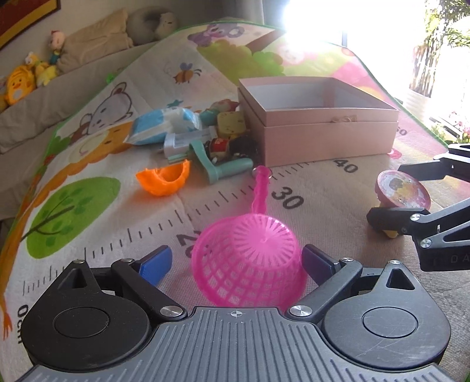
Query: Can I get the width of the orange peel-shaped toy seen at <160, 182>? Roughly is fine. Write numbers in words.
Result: thirty millimetres
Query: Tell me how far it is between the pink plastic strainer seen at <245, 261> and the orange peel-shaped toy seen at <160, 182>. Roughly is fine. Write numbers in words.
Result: one hundred thirty millimetres
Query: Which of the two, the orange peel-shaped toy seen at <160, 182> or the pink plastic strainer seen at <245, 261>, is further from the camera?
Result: the orange peel-shaped toy
